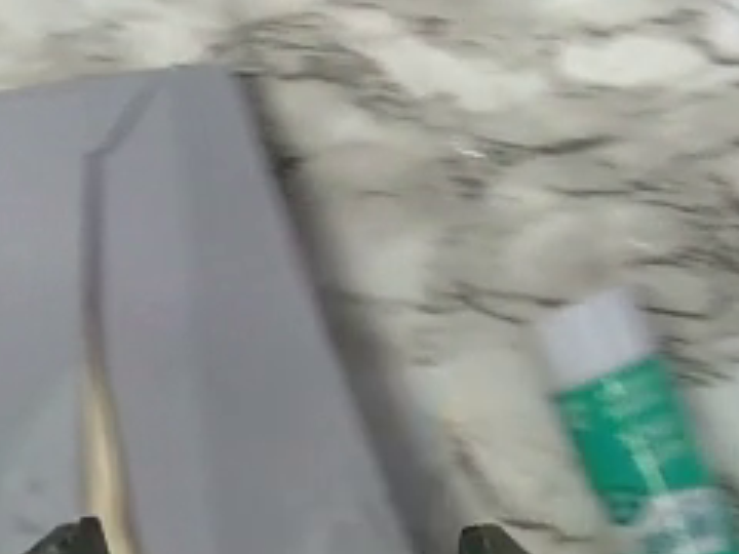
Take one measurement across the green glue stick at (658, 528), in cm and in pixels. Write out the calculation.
Actual span ≈ 1.8 cm
Edges: (621, 544), (723, 501)
Span in pixels = √((723 - 621)² + (544 - 501)²) = 111 px
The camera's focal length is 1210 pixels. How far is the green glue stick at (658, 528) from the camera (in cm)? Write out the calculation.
Depth = focal length × actual span / span in pixels = 1210 × 1.8 / 111 = 19.6 cm
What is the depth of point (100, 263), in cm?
24.5
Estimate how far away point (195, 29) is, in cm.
22.9
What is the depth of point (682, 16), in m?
0.20
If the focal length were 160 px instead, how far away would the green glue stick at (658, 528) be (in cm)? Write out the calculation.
Depth = focal length × actual span / span in pixels = 160 × 1.8 / 111 = 2.6 cm
